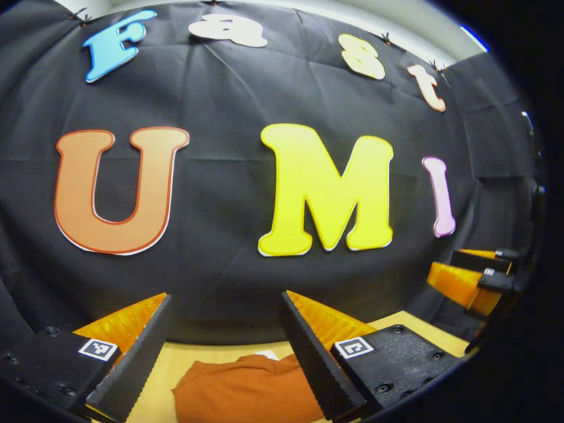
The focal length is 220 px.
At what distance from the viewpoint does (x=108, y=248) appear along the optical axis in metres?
0.306

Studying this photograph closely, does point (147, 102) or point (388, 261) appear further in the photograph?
point (388, 261)

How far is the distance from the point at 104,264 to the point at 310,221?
0.421 metres

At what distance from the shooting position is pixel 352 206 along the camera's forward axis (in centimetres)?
45.5

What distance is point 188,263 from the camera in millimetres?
358

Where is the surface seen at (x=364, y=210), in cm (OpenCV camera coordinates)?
(18.6, -0.1, 46.4)

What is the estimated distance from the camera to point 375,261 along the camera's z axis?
476 millimetres

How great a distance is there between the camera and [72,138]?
28.2 centimetres

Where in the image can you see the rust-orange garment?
(242, 395)

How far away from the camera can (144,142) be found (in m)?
0.342

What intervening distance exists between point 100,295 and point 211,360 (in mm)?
305

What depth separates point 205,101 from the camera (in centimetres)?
38.5

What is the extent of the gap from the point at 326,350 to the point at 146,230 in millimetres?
373

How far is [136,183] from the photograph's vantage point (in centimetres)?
33.4

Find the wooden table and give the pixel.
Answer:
[429,330]

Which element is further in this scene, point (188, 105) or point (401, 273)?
point (401, 273)

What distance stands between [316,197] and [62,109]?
666mm

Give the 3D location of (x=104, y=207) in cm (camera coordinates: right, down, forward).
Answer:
(-33.2, -0.7, 30.9)
